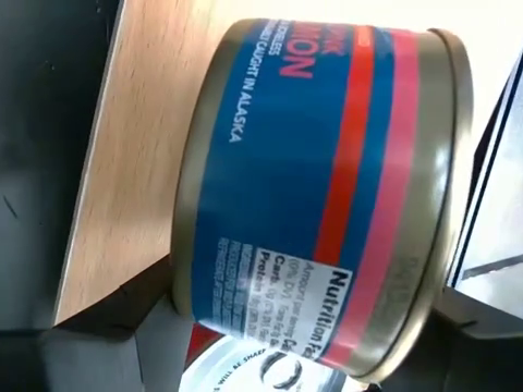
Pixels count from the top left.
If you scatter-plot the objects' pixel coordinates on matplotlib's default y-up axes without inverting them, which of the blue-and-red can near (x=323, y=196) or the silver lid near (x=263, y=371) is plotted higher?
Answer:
the silver lid
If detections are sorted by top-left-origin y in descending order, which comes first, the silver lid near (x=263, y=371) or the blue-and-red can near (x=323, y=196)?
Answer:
the silver lid
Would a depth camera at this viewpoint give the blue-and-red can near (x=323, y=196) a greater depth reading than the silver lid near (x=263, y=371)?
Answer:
no
